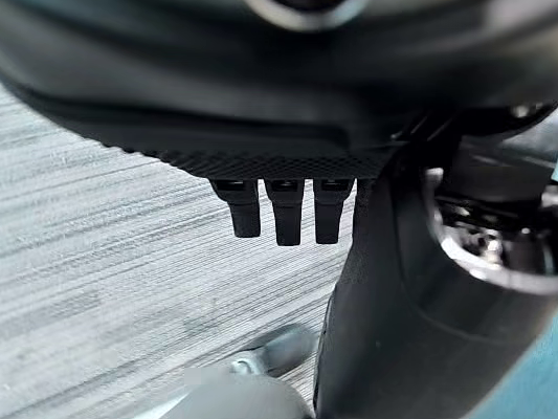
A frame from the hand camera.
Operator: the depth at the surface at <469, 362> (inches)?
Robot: 2.4 in
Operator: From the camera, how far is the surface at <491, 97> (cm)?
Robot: 5.2 cm
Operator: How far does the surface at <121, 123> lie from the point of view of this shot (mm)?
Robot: 66 mm
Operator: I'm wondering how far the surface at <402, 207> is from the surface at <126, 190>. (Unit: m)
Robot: 0.656 m
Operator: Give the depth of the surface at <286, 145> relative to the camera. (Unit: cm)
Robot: 7.0 cm
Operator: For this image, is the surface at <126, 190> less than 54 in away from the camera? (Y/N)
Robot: Y
